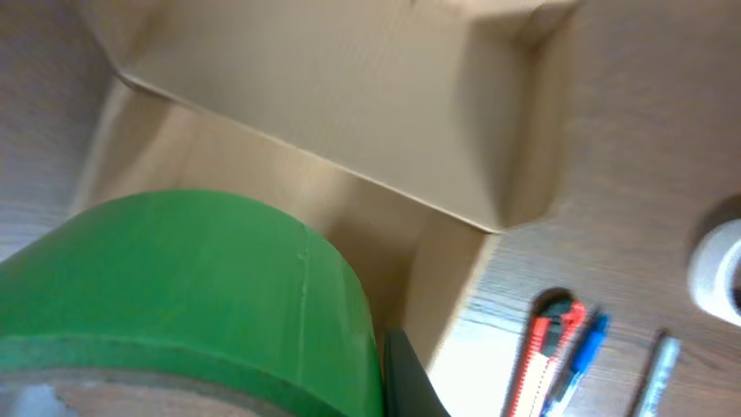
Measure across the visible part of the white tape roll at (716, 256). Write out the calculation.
True size ≈ 7.5 cm
Opposite edges: (714, 228), (714, 315)
Size in the image = 315 - 228 = 87 px
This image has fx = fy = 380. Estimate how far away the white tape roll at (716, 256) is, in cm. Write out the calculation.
Distance from the camera = focal length × true size / size in the image = 380 × 7.5 / 87 = 32.8 cm
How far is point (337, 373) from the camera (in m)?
0.062
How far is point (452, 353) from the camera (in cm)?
30.9
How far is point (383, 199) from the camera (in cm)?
28.4
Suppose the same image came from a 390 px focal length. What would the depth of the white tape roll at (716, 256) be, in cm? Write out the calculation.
Distance from the camera = focal length × true size / size in the image = 390 × 7.5 / 87 = 33.6 cm
